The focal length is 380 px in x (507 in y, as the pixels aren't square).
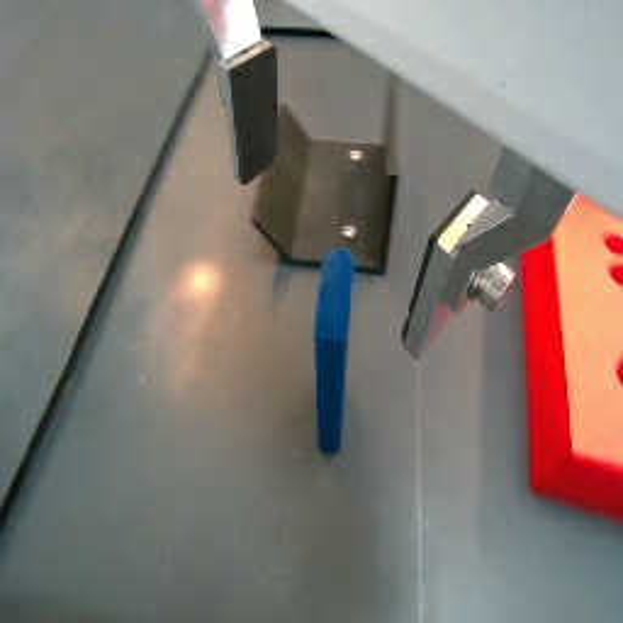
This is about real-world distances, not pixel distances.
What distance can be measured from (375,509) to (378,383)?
64mm

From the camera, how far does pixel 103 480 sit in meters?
0.243

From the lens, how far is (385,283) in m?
0.302

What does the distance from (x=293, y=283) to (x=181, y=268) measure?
9.6 cm

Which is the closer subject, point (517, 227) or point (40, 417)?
point (517, 227)

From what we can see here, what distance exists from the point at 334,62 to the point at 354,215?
0.207 metres

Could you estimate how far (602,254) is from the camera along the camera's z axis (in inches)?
9.45

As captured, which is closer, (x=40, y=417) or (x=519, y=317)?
(x=40, y=417)

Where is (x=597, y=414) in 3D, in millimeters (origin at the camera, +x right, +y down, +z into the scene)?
(151, 39, 194)

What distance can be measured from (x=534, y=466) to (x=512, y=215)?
7.32 inches

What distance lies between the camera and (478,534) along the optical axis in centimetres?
21.8

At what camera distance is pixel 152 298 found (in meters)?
0.308

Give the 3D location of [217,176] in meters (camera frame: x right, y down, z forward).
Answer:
(-0.085, -0.101, 0.372)

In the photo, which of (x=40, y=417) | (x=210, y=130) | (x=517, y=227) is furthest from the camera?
(x=210, y=130)

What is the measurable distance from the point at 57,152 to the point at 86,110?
0.046 metres

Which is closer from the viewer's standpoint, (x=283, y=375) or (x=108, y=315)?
(x=283, y=375)

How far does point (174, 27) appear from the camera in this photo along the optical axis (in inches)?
17.36

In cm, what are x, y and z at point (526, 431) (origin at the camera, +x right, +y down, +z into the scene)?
(14.3, 5.7, 24.3)

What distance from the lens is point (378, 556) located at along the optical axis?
216mm

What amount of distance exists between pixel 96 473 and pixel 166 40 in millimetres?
359

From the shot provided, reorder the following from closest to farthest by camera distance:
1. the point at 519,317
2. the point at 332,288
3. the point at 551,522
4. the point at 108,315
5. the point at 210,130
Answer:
1. the point at 332,288
2. the point at 551,522
3. the point at 519,317
4. the point at 108,315
5. the point at 210,130

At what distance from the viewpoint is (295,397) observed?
262 mm

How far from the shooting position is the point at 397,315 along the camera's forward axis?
0.288 meters
